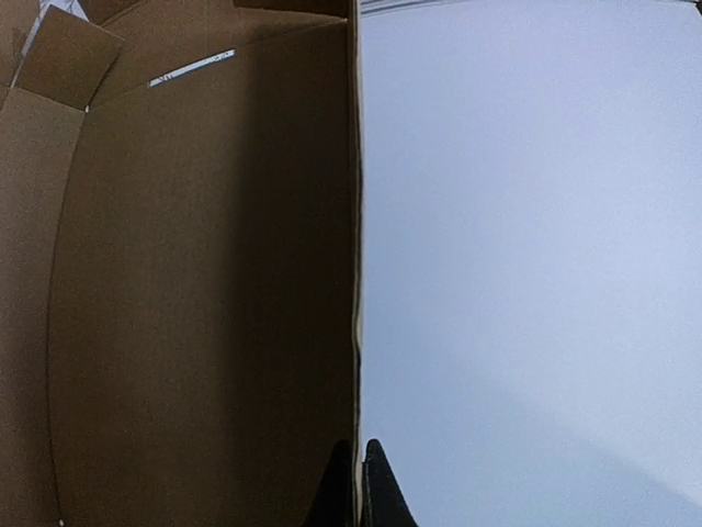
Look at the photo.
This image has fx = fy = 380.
Q: Estimate the distance between the camera and the point at 443,139.
A: about 594 millimeters
Q: Which of the point at 162,473 and the point at 585,440 is at the greater distance from the camera?
A: the point at 585,440
Q: Estimate how far from the lens the point at 321,354 is.
A: about 137 millimeters
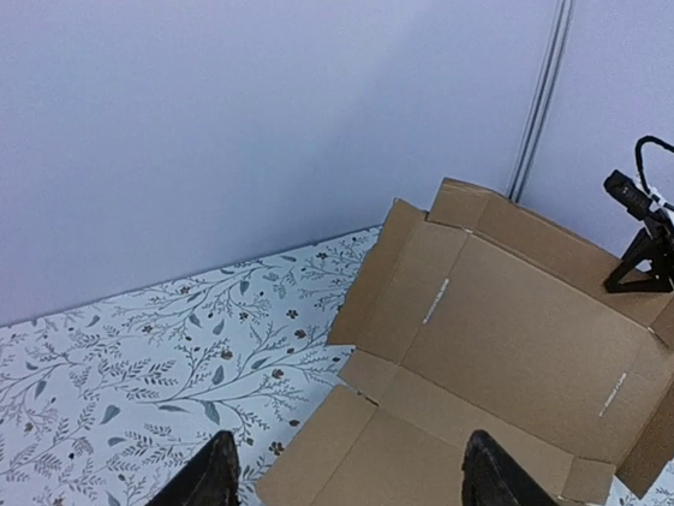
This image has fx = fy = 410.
Q: Estimate the distance between the camera and the point at 55,239.
A: about 480 millimeters
Q: Which of the point at 183,301 and the point at 395,149 is at the greater distance from the camera?
A: the point at 395,149
Q: Estimate how far from the lens the point at 487,61 is.
A: about 680 millimeters
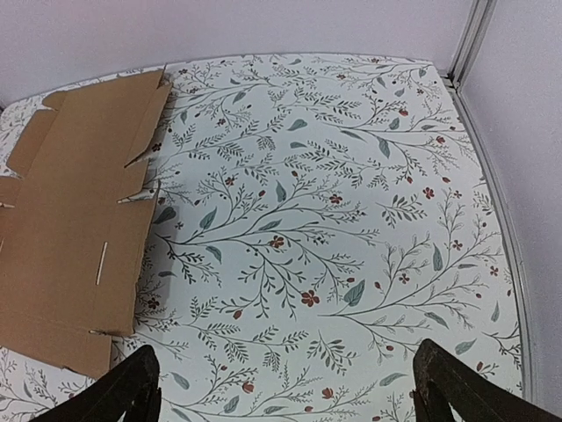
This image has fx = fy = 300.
Q: Estimate the distance between the camera and the point at 452,247.
A: about 327 millimeters
Q: Which of the point at 166,345 and the point at 318,93 is at the greater distance from the camera?
A: the point at 318,93
Q: Estimate how far from the lens the point at 331,48 is.
A: about 510 millimeters
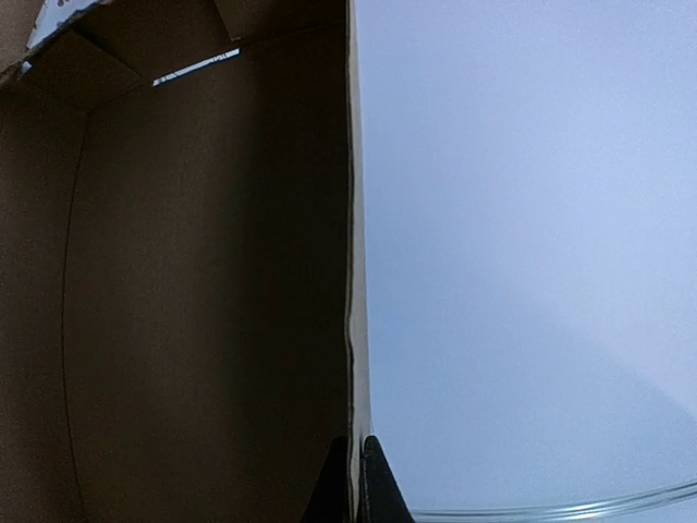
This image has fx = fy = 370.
Q: Estimate the distance between the camera and the point at 162,186.
A: about 167 millimeters
Q: Which of the point at 553,450 and the point at 216,122 is at the greater distance from the camera?
A: the point at 553,450
Q: Estimate how far from the lens the point at 643,154 is.
A: about 483 millimeters
